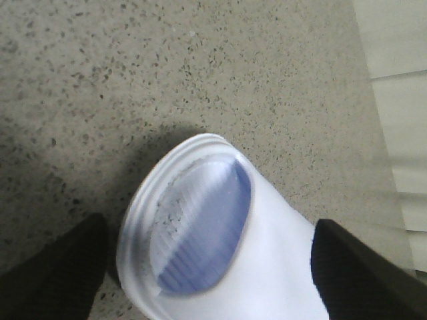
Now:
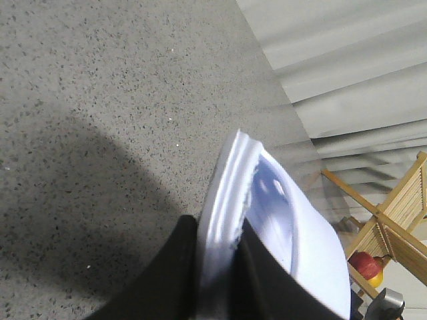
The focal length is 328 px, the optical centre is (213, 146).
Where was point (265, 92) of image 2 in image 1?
[385, 221]
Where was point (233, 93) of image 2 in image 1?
[354, 228]
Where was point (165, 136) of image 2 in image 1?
hidden
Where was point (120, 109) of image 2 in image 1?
hidden
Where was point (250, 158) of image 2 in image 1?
moved
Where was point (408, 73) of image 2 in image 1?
out of view
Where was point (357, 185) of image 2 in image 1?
out of view
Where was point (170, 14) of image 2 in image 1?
[315, 143]
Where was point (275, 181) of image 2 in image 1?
moved
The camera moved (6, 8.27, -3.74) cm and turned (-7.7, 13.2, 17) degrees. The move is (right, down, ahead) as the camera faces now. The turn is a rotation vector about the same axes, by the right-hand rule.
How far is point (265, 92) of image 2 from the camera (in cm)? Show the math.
In image 1: (385, 221)
Lens distortion: small
Corrected for the turn = (385, 221) rotated by (7.7, -13.2, -17) degrees = (304, 134)
Disparity in y = 134 - 92 = 42 px
Pixels from centre = 134 - 146 = -12 px
Depth = (focal length * move down - pixels from centre * move ahead) / disparity = (328 * 8.27 - (-12) * (-3.74)) / 42 = (2712.56 - 44.88) / 42 = 2667.68 / 42 = 63.5 cm
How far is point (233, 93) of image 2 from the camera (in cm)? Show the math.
In image 1: (354, 228)
Lens distortion: small
Corrected for the turn = (354, 228) rotated by (7.7, -13.2, -17) degrees = (280, 149)
Disparity in y = 149 - 93 = 56 px
Pixels from centre = 149 - 146 = 3 px
Depth = (focal length * move down - pixels from centre * move ahead) / disparity = (328 * 8.27 - 3 * (-3.74)) / 56 = (2712.56 - (-11.22)) / 56 = 2723.78 / 56 = 48.6 cm
